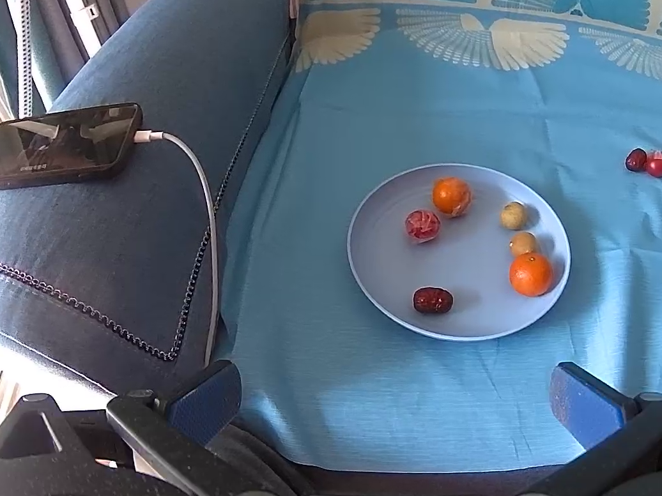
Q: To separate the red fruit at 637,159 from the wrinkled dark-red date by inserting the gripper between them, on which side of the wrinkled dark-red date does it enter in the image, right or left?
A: Right.
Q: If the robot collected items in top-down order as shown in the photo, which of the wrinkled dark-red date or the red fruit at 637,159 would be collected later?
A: The wrinkled dark-red date.
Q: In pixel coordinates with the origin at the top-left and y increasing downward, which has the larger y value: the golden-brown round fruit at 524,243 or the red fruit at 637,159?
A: The golden-brown round fruit.
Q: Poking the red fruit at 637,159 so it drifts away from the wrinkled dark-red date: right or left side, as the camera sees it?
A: Left.
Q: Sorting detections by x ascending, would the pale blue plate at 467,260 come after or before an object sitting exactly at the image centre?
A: After.
